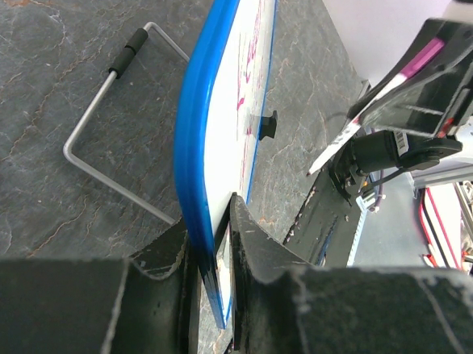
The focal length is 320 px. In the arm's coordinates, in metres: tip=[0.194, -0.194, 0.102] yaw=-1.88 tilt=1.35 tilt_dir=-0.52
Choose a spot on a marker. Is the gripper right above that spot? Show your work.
Marker: pixel (433, 48)
Where the gripper would land: (120, 232)
Gap right in the image ≈ 0.201 m
Gap up in the image ≈ 0.166 m
Image right, in the arm's axes = (cos(yaw), sin(yaw)) = (cos(-1.88), sin(-1.88)) = (-0.304, -0.953)
Image up, in the arm's axes = (-sin(yaw), cos(yaw)) = (0.953, -0.304)
Move = gap right * image right + gap up * image up = 0.201 * (-0.304, -0.953) + 0.166 * (0.953, -0.304) = (0.097, -0.242) m
Goal = tip + move = (0.194, -0.194) + (0.097, -0.242) = (0.291, -0.436) m
Length of the move = sqrt(0.097^2 + (-0.242)^2) = 0.261 m
Lined up (within 0.02 m)? 0.261 >= 0.02, so no
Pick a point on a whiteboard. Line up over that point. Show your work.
Whiteboard: pixel (203, 164)
Where the gripper would land: (120, 232)
Gap right in the image ≈ -0.056 m, after correcting for the viewing angle (in raw pixels, the point is right of the landing spot)
Gap up in the image ≈ -0.014 m, after correcting for the viewing angle (in raw pixels, the point is above the landing spot)
Image right, in the arm's axes = (cos(yaw), sin(yaw)) = (cos(-1.88), sin(-1.88)) = (-0.304, -0.953)
Image up, in the arm's axes = (-sin(yaw), cos(yaw)) = (0.953, -0.304)
Move = gap right * image right + gap up * image up = -0.056 * (-0.304, -0.953) + (-0.014) * (0.953, -0.304) = (0.004, 0.058) m
Goal = tip + move = (0.194, -0.194) + (0.004, 0.058) = (0.198, -0.136) m
Length of the move = sqrt(0.004^2 + 0.058^2) = 0.058 m
Lined up before the move (within 0.02 m)? 0.058 >= 0.02, so no
